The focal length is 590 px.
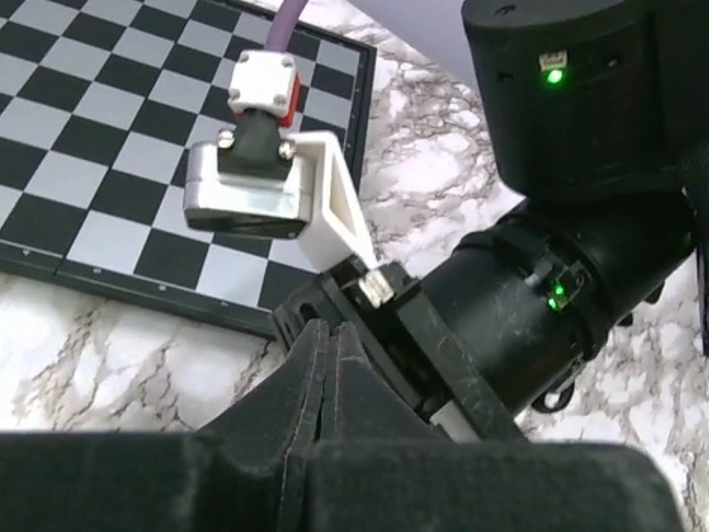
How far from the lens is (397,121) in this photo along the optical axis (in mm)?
517

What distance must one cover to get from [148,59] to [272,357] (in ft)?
0.802

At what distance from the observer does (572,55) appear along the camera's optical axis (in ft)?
0.500

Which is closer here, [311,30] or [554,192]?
[554,192]

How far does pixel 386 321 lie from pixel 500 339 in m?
0.036

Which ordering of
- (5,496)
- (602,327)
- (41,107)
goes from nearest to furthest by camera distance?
(5,496), (602,327), (41,107)

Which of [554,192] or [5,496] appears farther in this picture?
[554,192]

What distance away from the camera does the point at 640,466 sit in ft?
0.112

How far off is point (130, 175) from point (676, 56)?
12.16 inches

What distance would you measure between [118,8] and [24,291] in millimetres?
251

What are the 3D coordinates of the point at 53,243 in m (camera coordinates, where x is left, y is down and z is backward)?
(0.165, -0.012, -0.323)

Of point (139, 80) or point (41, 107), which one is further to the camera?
point (139, 80)

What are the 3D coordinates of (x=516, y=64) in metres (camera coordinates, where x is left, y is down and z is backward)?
(-0.044, -0.055, -0.160)

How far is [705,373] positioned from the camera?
1.501ft

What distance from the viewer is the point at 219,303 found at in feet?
1.095

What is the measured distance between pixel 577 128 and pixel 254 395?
4.79 inches

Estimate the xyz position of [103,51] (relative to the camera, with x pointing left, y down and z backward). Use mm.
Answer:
(180, -154, -421)

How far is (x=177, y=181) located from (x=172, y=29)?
16.1 centimetres

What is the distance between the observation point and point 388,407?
92 mm

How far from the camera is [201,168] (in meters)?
0.180

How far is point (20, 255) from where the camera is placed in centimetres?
31.2

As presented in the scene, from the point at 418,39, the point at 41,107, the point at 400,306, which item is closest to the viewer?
the point at 400,306

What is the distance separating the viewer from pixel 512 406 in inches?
7.17
